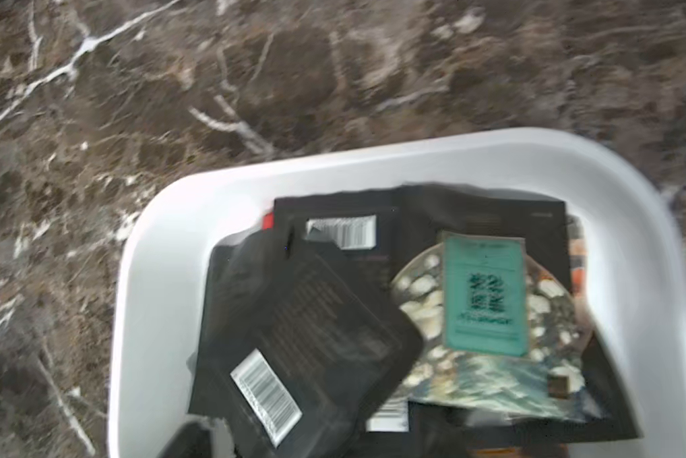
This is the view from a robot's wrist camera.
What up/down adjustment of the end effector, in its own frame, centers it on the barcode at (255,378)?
0.081 metres down
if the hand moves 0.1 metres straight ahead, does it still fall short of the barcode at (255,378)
No
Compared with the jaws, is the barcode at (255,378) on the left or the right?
Left
